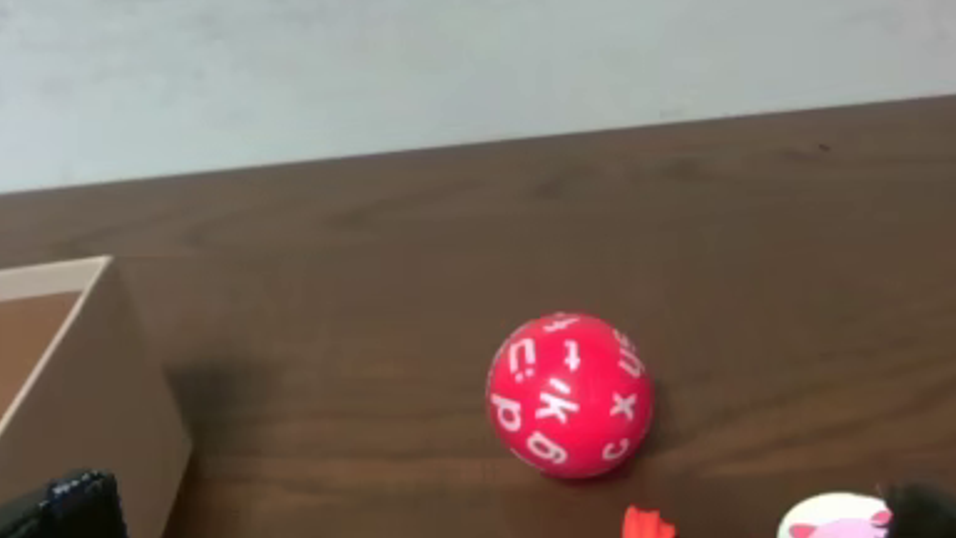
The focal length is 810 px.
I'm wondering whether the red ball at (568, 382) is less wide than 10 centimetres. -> Yes.
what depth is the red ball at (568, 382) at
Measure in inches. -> 11.2
